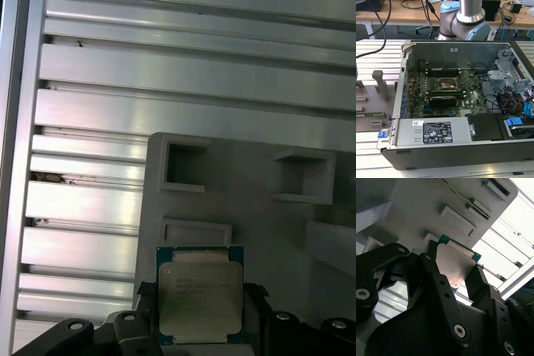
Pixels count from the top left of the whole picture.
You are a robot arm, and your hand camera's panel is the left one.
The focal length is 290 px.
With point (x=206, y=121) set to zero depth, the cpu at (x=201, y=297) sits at -10.9 centimetres.
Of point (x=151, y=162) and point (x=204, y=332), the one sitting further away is point (x=151, y=162).
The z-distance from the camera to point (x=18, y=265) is 24.7 centimetres.
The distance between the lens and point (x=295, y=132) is 25.1 centimetres.
